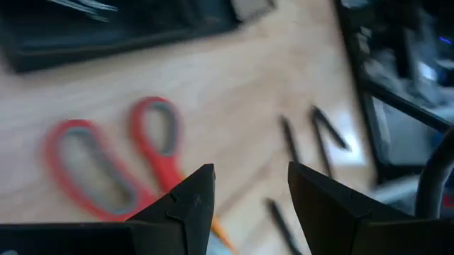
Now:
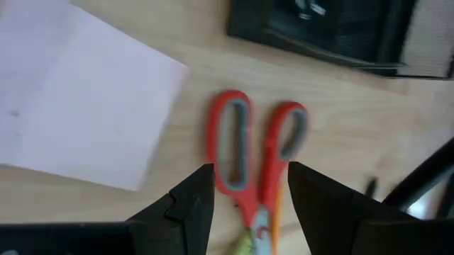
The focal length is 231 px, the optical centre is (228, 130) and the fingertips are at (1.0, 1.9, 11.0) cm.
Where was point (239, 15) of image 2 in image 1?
[9, 50]
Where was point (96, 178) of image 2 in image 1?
out of view
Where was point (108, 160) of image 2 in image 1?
out of view
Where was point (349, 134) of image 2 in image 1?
[232, 96]
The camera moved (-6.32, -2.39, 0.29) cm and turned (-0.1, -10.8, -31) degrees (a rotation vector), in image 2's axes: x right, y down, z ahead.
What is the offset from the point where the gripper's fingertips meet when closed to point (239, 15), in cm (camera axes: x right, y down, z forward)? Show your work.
In image 1: (9, 50)
Lens distortion: small
With the camera's turn undone = (9, 50) rotated by (0.1, 10.8, 31) degrees = (138, -20)
Disparity in x = 138 - 239 = -101 px
Pixels from centre = 138 - 228 = -90 px
Depth = (focal length × move right - pixels from centre × move ahead) / disparity = (231 × (-6.32) - (-90) × 0.29) / (-101) = (-1459.92 - (-26.1)) / (-101) = -1433.82 / (-101) = 14.2 cm
Right of the camera = (x - centre x) × depth / focal length = (239 - 228) × 14.2 / 231 = 0.7 cm
Down from the camera = (y - centre y) × depth / focal length = (15 - 130) × 14.2 / 231 = -7.1 cm
From the fingertips = (right, down, depth) - fingertips = (0.7, -7.1, 14.2) - (1.0, 1.9, 11.0) = (-0.3, -9.0, 3.2) cm
Is that point where the fingertips would close? no
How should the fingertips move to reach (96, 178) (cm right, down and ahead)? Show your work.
In image 1: out of view, so can't triangulate
Depth ≈ 12.6 cm
Right of the camera = (x - centre x) × depth / focal length = (96 - 228) × 12.6 / 231 = -7.2 cm
Down from the camera = (y - centre y) × depth / focal length = (178 - 130) × 12.6 / 231 = 2.6 cm
From the fingertips = (right, down, depth) - fingertips = (-7.2, 2.6, 12.6) - (1.0, 1.9, 11.0) = (-8.2, 0.7, 1.6) cm
Is that point where the fingertips would close? no
